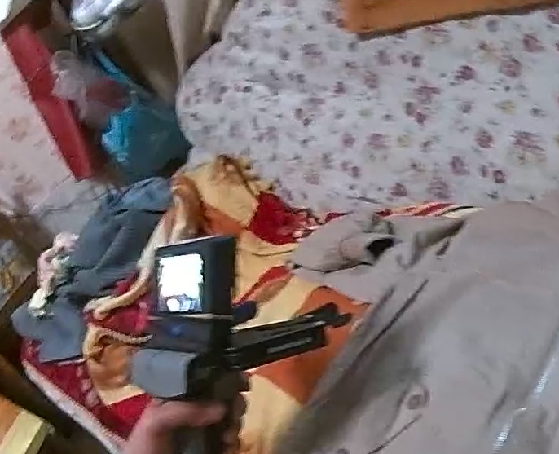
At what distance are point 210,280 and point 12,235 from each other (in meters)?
1.588

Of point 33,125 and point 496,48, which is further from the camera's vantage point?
point 33,125

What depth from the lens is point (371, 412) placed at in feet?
1.450

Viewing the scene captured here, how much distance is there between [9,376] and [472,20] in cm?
112.6

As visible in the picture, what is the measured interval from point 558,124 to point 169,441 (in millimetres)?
600

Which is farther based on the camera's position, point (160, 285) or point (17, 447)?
point (17, 447)

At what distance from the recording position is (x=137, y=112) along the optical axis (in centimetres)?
130.1

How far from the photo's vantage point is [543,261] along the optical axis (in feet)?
1.689

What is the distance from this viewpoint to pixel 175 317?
39.3cm

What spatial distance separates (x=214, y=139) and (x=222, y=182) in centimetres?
21.1

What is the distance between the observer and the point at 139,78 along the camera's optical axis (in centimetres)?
155.0

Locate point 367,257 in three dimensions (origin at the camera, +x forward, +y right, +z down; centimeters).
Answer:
(64.9, 11.5, 3.9)

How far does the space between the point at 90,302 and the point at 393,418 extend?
2.031ft

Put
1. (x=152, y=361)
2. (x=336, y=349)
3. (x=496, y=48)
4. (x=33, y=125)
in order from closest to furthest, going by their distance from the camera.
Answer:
1. (x=152, y=361)
2. (x=336, y=349)
3. (x=496, y=48)
4. (x=33, y=125)

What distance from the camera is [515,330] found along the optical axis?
433mm

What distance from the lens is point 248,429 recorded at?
1.750 feet

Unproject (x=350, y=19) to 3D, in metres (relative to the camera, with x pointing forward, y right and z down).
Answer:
(0.820, 0.097, -0.364)

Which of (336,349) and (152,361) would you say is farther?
(336,349)

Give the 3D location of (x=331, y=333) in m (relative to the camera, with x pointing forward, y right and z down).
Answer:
(0.590, 0.061, 0.127)

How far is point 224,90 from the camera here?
3.695 ft

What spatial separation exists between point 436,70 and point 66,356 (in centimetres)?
75.8

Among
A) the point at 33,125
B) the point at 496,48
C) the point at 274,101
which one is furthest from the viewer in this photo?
the point at 33,125

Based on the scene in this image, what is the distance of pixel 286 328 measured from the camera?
391 millimetres
